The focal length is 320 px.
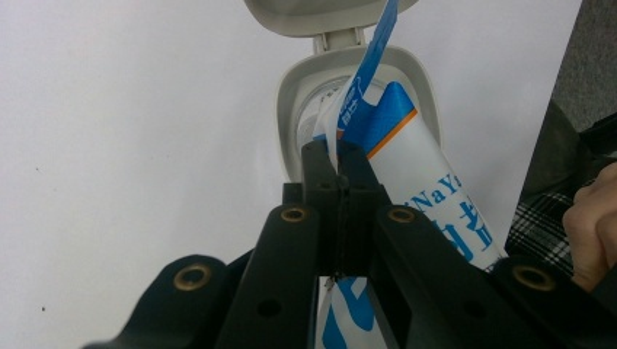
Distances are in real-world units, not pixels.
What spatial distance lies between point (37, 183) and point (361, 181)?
0.292m

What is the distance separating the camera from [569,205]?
303mm

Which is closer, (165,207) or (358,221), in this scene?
(358,221)

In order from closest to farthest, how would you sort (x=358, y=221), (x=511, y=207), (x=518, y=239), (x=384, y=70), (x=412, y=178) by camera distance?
(x=358, y=221)
(x=412, y=178)
(x=384, y=70)
(x=511, y=207)
(x=518, y=239)

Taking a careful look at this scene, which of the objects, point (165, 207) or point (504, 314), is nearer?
point (504, 314)

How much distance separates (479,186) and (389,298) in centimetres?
20.1

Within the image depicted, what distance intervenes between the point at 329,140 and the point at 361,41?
2.36 inches

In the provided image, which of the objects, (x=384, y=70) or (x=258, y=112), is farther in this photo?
(x=258, y=112)

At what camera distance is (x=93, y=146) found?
258 millimetres

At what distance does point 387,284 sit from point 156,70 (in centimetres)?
25.8

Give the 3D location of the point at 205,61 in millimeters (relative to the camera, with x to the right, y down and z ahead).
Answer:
(-84, -92, 257)

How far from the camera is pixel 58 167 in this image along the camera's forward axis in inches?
10.16

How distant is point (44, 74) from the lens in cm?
26.4

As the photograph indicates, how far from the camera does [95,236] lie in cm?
25.3

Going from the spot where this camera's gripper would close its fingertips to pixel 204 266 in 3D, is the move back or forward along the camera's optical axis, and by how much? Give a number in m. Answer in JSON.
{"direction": "back", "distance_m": 0.048}

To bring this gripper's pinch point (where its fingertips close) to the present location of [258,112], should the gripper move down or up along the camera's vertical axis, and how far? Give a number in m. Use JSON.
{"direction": "up", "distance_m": 0.052}

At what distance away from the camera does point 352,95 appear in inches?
4.42

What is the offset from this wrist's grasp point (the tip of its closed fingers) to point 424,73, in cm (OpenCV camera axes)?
(4.1, -4.7, 2.8)

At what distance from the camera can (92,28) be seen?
26.4 centimetres

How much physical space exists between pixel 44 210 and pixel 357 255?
0.935 ft

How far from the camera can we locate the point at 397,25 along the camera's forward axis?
25.3 centimetres

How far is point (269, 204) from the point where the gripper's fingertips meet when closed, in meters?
0.143

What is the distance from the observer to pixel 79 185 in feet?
0.841

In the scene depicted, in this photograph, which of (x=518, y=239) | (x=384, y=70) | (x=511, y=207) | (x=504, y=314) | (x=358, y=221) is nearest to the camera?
(x=504, y=314)

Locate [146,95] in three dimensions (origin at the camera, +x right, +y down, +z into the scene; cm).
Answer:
(-13.3, -6.5, 25.8)

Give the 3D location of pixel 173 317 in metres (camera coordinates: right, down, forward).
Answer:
(-0.022, 0.024, 0.052)

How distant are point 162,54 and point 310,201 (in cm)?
23.7
